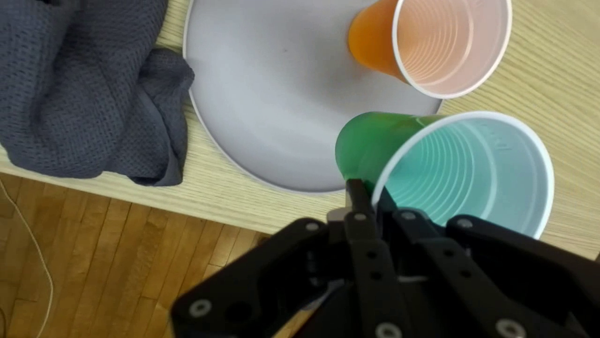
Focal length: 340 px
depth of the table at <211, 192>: 0.358 m
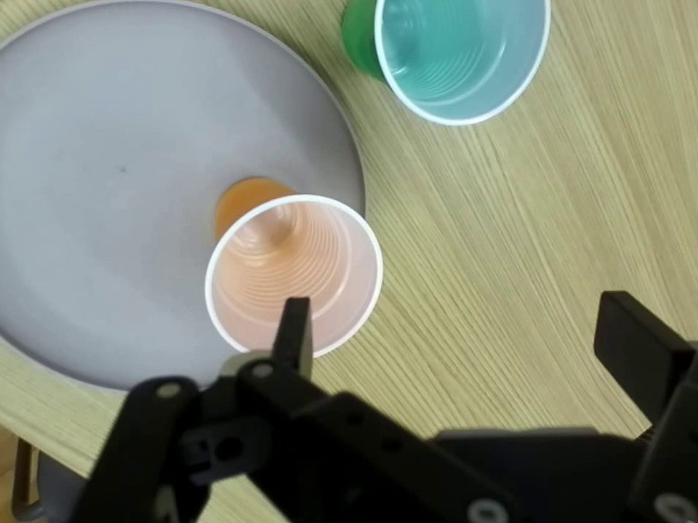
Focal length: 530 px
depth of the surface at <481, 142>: 0.405 m
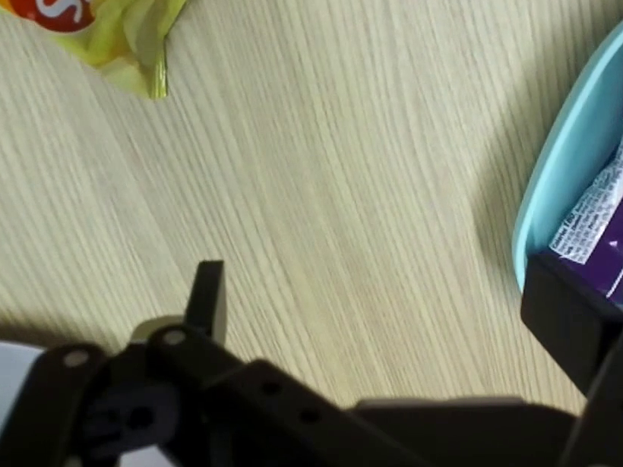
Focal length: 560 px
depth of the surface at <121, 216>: 0.281 m
